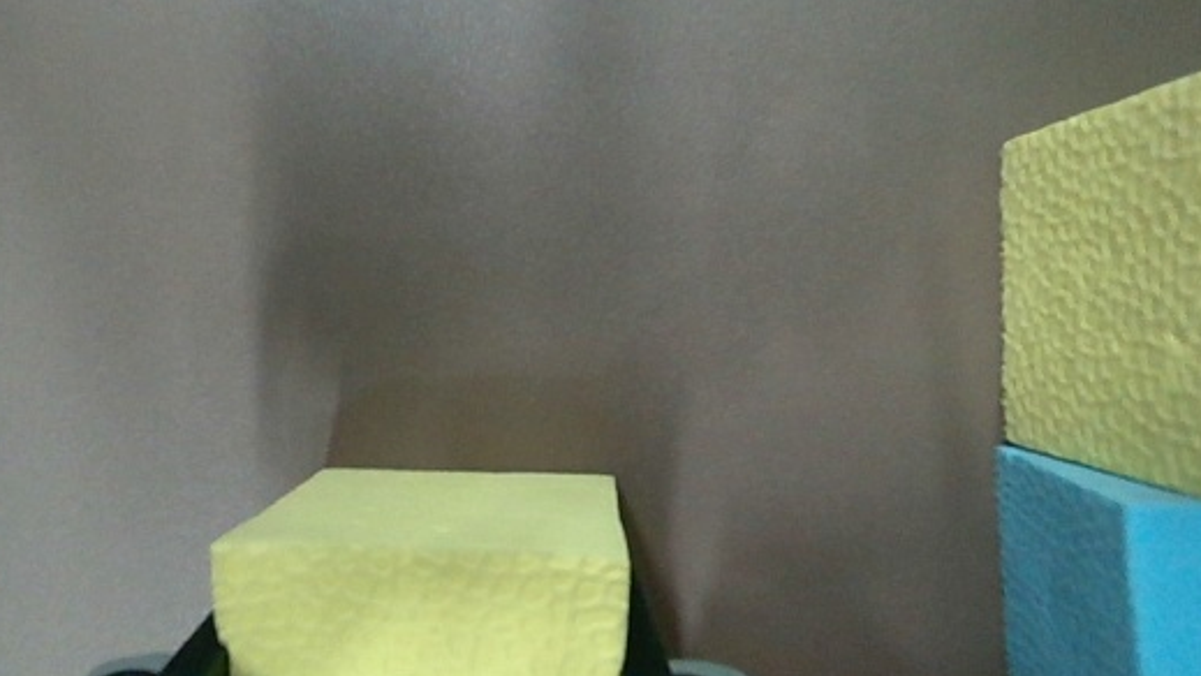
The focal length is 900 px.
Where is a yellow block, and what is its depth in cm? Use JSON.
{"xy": [426, 663], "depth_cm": 12.0}
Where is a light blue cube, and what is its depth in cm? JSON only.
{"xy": [1118, 628], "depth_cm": 12.7}
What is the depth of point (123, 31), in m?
0.188
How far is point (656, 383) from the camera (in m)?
0.182
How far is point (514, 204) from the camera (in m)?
0.183
